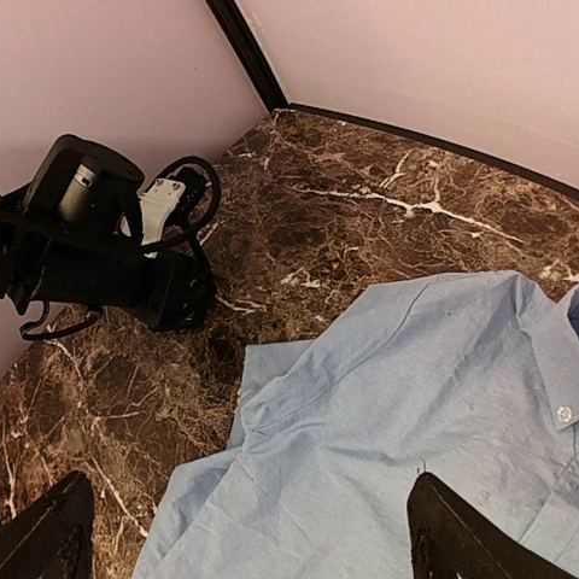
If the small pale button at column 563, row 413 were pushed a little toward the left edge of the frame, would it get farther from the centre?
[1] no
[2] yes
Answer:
[1] no
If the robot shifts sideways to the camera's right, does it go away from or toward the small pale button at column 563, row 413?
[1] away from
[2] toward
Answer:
[2] toward
